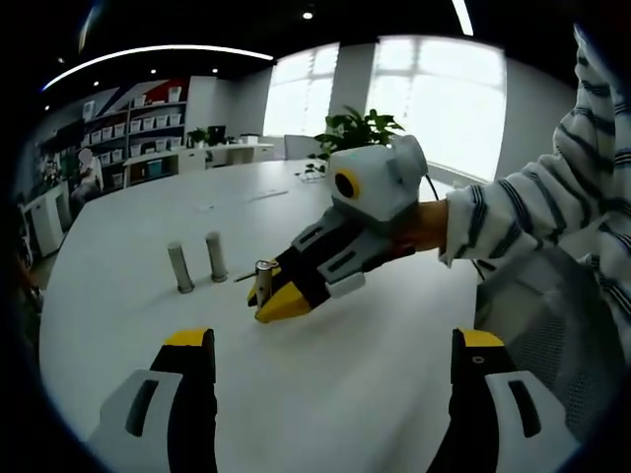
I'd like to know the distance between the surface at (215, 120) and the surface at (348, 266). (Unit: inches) 226.5 in
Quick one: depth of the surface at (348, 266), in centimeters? 17.0 cm
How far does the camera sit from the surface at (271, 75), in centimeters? 328.0 cm
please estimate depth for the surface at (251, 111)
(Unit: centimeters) 392.2 cm
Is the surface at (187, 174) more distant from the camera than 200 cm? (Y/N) N
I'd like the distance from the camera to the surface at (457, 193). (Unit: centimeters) 19.7 cm
